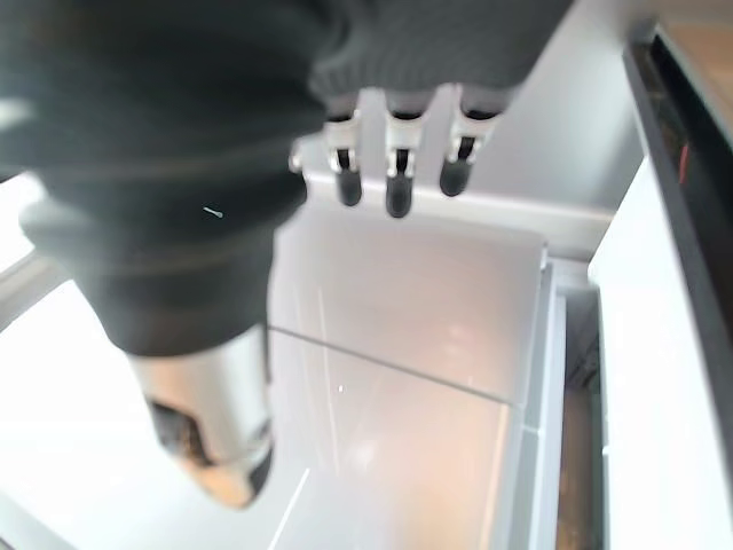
[request] Given 48 millimeters, is pixel 152,260 nearer the camera than that?
[reply] Nope.
[request] What is the depth value of pixel 178,319? [millimetres] Leave out the unit.
[reply] 70
[request] How far does pixel 125,281 lie from the point of view of this shot? [millimetres] Leave out the unit.
[reply] 64
[request] If you measured straight from pixel 263,435 to pixel 151,334 with a ruler, what would you get? [millimetres] Leave out the unit.
[reply] 41
[request] Which is further into the scene, pixel 263,435 or pixel 151,334?
[reply] pixel 263,435
[request] Along the viewing direction, how far away is pixel 512,39? [millimetres] Leave out the unit.
[reply] 71
[request] How far away from the viewer does pixel 234,446 sit? [millimetres] Leave out the unit.
[reply] 89
[request] What is the direct line distance between pixel 512,39 and pixel 125,281? [millimetres] Leave out the unit.
[reply] 86
